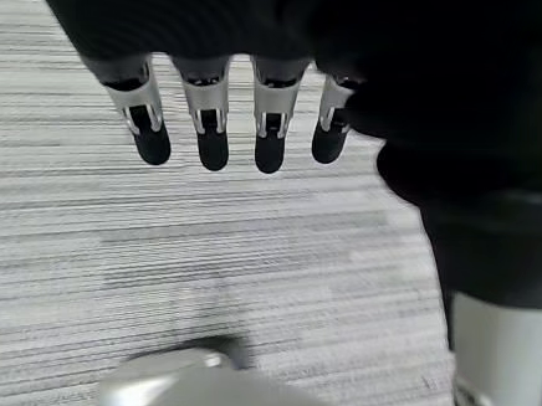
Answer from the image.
**Question:** From this vantage point, how far off is point [246, 15]?
**Answer:** 2.8 in

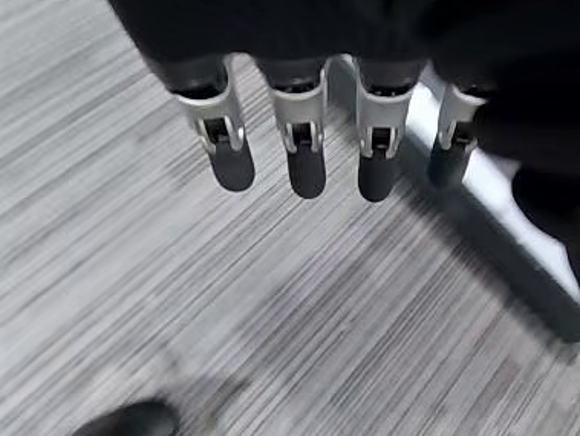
**Question:** From this vantage point, how far off is point [201, 164]?
**Answer:** 27.2 in

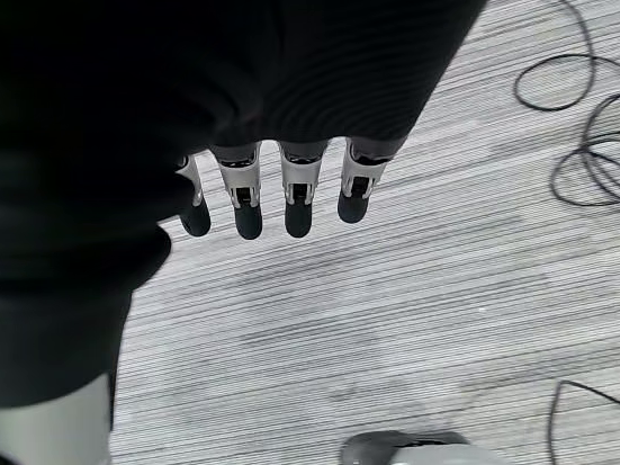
**Question:** From this vantage point, how far off is point [598, 5]?
**Answer:** 27.2 in

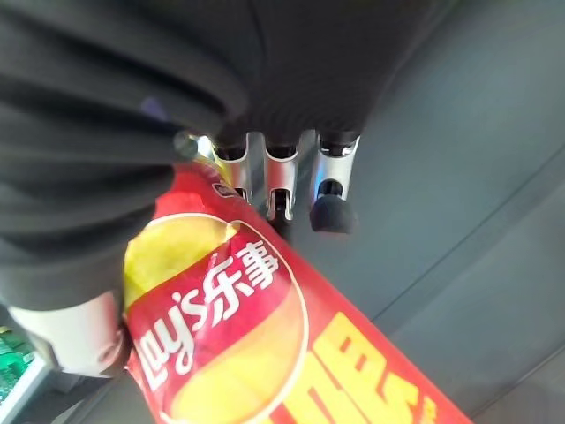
**Question:** From this vantage point, how far off is point [450, 378]?
**Answer:** 17.6 in

